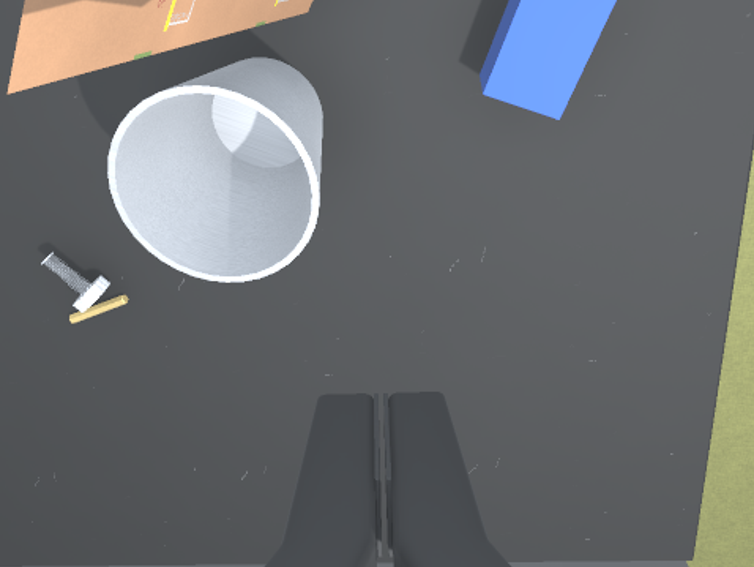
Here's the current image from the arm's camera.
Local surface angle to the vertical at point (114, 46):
12°
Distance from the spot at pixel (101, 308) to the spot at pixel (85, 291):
22 millimeters
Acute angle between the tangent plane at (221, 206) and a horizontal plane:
82°
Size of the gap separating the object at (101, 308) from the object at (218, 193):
123 millimeters
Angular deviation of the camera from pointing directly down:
33°
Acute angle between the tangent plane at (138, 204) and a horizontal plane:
82°
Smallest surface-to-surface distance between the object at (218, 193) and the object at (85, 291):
115 millimeters
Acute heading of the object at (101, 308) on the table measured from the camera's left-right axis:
25°
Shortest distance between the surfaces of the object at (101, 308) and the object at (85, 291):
6 millimeters
